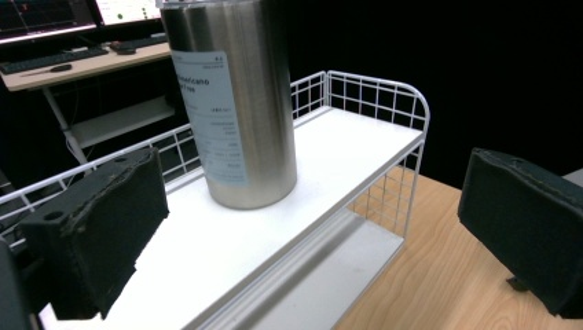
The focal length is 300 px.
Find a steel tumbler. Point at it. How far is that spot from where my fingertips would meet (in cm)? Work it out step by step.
Where the fingertips would meet: pixel (318, 170), depth ≈ 11.2 cm
Steel tumbler: pixel (234, 103), depth ≈ 20.9 cm
Forward = object depth - fingertip depth = 20.9 - 11.2 = 9.7 cm
Right of the fingertips ≈ -5.0 cm
Down from the fingertips ≈ -4.5 cm
Straight-line distance = √(forward² + right² + down²) = √(9.7² + (-5.0)² + (-4.5)²) = 11.8 cm
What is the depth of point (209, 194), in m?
0.29
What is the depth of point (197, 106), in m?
0.22
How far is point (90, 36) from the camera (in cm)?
170.8
